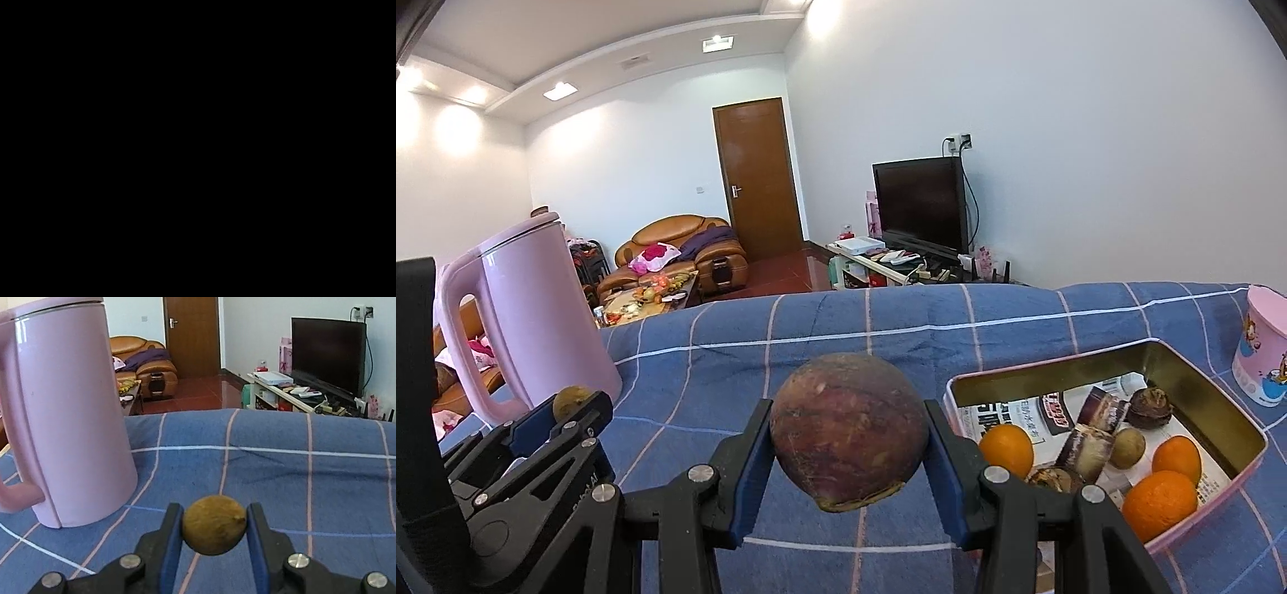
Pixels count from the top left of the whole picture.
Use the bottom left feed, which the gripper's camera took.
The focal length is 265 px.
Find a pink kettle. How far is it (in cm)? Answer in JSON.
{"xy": [66, 413], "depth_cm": 19.7}
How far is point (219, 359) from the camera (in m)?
4.32
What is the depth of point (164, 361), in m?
3.26
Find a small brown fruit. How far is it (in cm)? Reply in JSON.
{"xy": [214, 526], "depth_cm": 10.2}
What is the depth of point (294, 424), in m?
0.29
